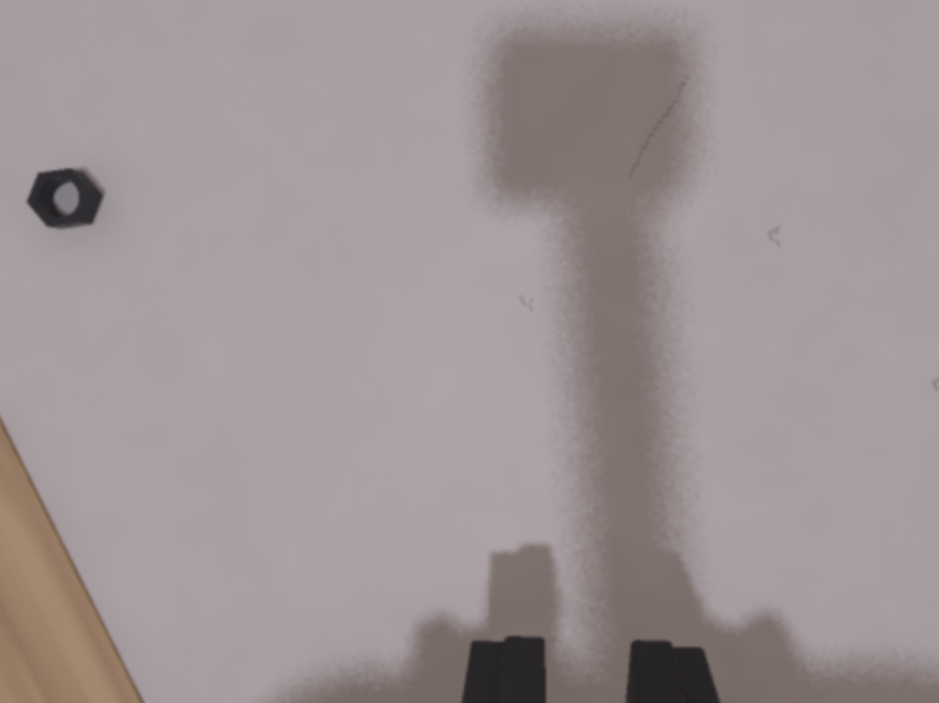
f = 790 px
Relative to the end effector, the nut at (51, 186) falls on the left.
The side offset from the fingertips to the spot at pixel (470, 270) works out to 20 millimetres to the left.
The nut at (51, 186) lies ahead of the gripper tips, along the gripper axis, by 45 millimetres.
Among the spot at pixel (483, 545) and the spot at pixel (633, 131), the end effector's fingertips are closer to the spot at pixel (483, 545).
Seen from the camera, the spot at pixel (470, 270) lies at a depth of 149 millimetres.
